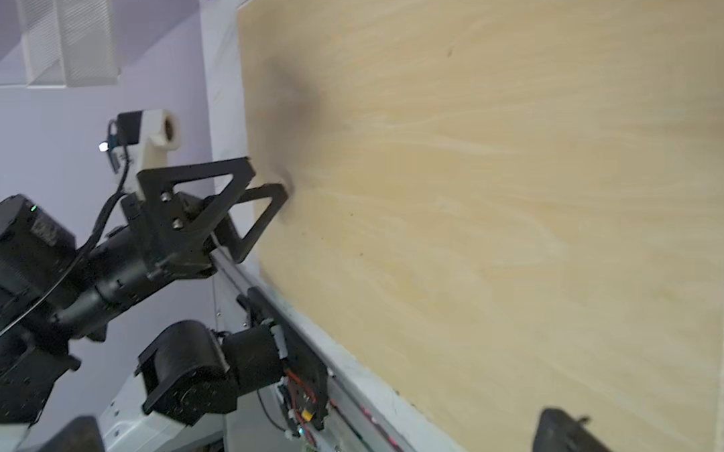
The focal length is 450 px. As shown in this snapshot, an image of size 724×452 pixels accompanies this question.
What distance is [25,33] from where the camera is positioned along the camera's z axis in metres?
0.521

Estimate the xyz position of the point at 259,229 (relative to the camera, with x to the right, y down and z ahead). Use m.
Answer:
(-0.100, 0.001, 0.420)

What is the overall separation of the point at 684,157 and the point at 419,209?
0.480 feet

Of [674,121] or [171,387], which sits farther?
[171,387]

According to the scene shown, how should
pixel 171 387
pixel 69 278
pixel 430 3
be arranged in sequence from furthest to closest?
pixel 171 387, pixel 69 278, pixel 430 3

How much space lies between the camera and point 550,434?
0.321 ft

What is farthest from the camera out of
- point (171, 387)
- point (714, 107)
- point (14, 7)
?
point (14, 7)

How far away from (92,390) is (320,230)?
58.9cm

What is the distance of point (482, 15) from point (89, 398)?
2.696ft

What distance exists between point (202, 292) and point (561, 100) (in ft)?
2.405

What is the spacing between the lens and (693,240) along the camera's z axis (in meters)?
0.175

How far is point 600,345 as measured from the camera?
0.213 meters

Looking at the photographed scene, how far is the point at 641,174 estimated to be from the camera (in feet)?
0.603

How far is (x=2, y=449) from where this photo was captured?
14.17 inches

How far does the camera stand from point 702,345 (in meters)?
0.181

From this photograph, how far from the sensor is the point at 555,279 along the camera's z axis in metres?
0.224

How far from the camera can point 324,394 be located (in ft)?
1.515

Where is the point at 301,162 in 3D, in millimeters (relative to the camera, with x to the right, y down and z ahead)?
(-60, -58, 420)

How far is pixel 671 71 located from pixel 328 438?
42.6 centimetres

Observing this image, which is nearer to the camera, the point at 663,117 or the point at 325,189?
the point at 663,117

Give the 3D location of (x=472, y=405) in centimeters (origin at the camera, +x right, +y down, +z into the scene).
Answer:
(6.3, 9.7, 28.8)

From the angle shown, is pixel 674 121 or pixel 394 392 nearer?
pixel 674 121

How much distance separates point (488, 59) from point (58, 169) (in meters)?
0.628
